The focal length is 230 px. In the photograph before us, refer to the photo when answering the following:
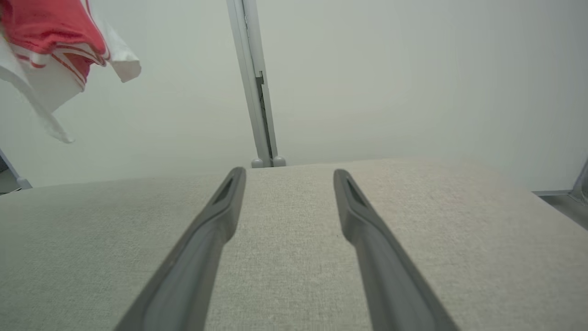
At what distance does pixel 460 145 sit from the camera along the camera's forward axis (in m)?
0.649

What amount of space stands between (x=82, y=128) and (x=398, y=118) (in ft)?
3.179

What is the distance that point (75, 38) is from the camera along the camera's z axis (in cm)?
17.6

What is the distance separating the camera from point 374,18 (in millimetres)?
518

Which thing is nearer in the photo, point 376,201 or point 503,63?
point 376,201

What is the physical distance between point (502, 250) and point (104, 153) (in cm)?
99.5

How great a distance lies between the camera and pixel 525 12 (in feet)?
1.593

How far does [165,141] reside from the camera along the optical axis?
0.699 m

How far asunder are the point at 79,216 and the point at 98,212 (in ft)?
0.098

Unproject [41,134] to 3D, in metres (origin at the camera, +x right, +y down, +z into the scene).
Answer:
(-0.848, -0.094, 0.714)

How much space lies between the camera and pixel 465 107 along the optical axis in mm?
598

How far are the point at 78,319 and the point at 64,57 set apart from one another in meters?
0.234

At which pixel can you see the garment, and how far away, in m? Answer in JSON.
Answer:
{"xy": [51, 41], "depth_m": 0.169}

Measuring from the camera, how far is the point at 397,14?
511 mm

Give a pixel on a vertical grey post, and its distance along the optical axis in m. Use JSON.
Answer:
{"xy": [251, 82], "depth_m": 0.605}

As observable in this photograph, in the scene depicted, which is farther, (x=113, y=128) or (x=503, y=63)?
(x=113, y=128)

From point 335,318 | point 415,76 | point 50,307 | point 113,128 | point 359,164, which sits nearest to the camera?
point 335,318

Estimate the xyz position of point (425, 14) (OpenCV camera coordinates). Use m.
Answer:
(0.305, -0.342, 0.506)

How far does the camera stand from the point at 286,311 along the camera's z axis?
0.182 metres
